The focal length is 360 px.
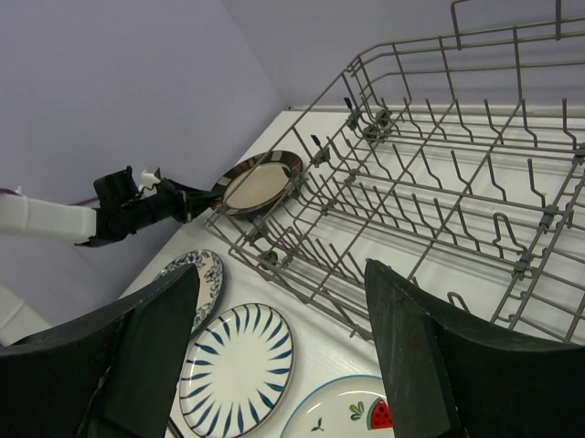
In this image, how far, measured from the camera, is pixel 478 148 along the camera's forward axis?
571 millimetres

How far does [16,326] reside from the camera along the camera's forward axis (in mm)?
489

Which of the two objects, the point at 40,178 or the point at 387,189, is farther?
the point at 40,178

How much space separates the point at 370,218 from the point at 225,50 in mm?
605

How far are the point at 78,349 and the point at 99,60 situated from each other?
82.7cm

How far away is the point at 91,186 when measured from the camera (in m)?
0.768

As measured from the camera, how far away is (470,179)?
1.774ft

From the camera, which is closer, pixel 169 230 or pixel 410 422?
pixel 410 422

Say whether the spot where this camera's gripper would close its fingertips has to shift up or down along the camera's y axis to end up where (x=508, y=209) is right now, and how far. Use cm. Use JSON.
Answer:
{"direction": "up", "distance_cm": 3.5}

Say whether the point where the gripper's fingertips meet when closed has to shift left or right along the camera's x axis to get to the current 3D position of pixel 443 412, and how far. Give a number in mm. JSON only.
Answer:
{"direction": "right", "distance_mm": 35}

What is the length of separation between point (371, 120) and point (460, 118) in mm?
167

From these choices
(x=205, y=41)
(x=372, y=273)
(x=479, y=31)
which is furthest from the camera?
(x=205, y=41)

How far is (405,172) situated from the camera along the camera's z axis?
22.87 inches

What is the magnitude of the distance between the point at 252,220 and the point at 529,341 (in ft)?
2.252

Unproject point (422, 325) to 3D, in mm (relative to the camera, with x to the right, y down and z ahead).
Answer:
(30, 24, 83)

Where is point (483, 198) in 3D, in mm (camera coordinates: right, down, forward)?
(253, -31, 478)

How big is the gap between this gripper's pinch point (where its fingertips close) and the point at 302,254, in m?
0.453

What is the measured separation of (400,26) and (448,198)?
1.017 feet

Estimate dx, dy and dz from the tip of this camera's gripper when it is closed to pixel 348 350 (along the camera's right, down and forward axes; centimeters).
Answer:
(7.7, 15.2, 32.8)

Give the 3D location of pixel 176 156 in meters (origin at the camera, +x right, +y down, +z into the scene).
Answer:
(-0.285, -0.158, 0.875)

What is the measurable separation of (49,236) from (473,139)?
27.10 inches

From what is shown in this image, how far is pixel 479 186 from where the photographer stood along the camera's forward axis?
523mm

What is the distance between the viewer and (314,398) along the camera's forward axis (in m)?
0.452

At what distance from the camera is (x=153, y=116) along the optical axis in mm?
818

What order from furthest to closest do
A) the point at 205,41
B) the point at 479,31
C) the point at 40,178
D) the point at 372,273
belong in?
1. the point at 205,41
2. the point at 40,178
3. the point at 479,31
4. the point at 372,273

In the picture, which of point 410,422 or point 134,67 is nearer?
point 410,422

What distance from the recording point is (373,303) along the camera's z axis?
137 mm
